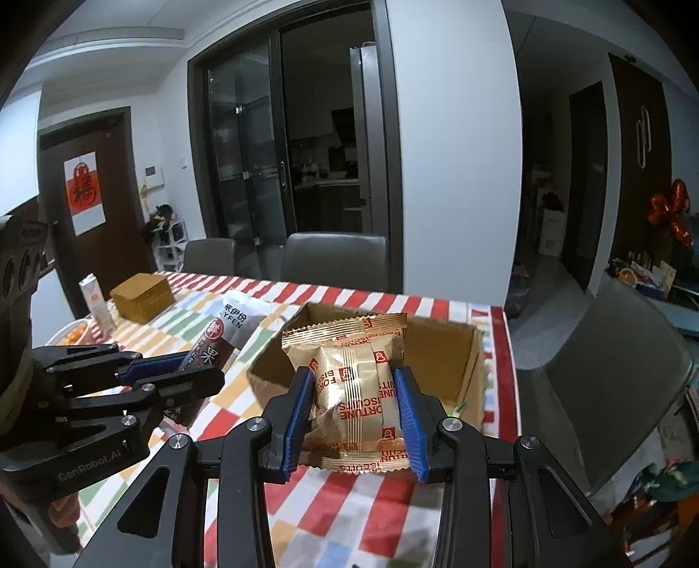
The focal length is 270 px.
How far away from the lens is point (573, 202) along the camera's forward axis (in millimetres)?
2188

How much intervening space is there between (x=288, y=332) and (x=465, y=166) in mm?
1260

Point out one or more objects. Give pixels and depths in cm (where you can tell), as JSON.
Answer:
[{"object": "brown cork-like block", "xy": [142, 297], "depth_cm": 62.1}, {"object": "snack bar", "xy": [223, 337], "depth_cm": 14.3}, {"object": "bowl", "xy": [70, 334]}, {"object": "white carton", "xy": [96, 306]}]

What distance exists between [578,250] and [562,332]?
4.541ft

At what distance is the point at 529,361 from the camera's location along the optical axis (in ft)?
4.412

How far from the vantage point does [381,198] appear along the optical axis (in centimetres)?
144.0

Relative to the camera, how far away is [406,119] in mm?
1048

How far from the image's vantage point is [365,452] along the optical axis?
0.096 metres

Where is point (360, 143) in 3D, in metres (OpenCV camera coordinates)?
(0.040, -0.943, 1.416)

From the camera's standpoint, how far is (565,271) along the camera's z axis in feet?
7.675

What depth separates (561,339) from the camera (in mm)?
1459

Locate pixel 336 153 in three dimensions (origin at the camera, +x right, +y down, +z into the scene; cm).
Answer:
(-24.5, -209.9, 342.1)

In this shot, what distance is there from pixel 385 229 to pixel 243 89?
1403mm

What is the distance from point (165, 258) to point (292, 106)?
276.1 cm

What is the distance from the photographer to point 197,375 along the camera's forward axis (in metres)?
0.121

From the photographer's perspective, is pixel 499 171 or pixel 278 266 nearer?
pixel 499 171

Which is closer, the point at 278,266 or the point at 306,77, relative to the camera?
the point at 278,266

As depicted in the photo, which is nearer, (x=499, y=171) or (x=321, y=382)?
(x=321, y=382)
